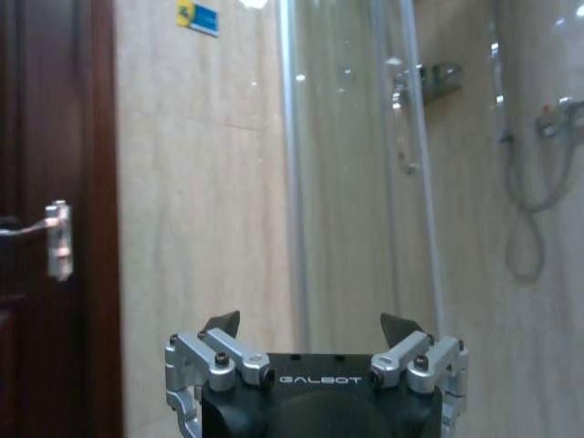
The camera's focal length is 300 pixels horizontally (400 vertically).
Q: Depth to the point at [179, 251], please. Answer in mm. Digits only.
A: 809
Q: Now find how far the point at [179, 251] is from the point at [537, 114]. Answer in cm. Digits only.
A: 135.0
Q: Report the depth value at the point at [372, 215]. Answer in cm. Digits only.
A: 76.0
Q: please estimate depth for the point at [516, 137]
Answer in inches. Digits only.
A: 46.6
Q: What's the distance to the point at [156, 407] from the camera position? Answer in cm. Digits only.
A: 74.6
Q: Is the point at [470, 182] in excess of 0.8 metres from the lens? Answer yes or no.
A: yes
